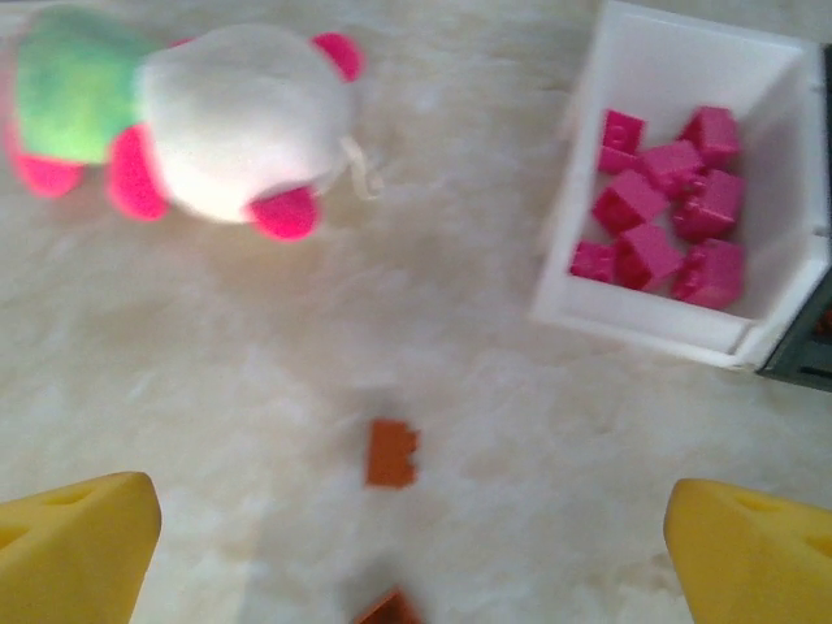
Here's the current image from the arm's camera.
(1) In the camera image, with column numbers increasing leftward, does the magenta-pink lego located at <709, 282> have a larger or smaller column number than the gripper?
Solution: smaller
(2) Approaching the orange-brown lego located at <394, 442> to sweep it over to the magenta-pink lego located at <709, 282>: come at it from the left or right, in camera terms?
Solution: left
